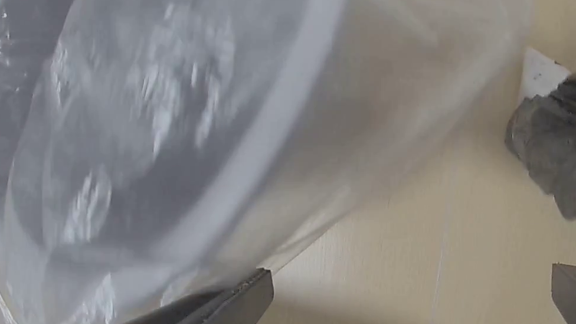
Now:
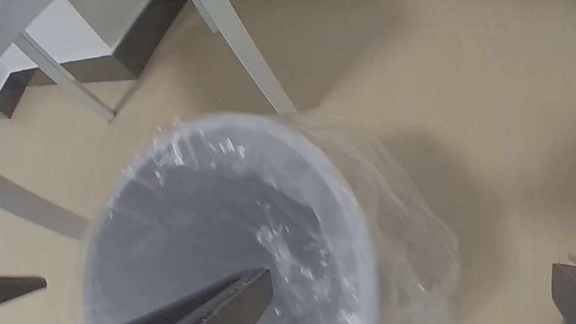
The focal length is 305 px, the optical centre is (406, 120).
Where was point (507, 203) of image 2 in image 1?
out of view
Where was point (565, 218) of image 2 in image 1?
[529, 10]
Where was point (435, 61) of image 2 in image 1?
out of view
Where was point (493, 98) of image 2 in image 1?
out of view
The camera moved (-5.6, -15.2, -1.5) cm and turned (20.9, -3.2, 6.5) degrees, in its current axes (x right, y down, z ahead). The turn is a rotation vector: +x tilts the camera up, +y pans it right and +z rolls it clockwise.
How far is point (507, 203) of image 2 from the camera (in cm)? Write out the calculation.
In image 1: out of view, so can't triangulate
Depth ≈ 39.5 cm
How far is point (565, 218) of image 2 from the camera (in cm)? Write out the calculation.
In image 1: (529, 10)
Lens distortion: too large to triangulate
Depth ≈ 37.7 cm
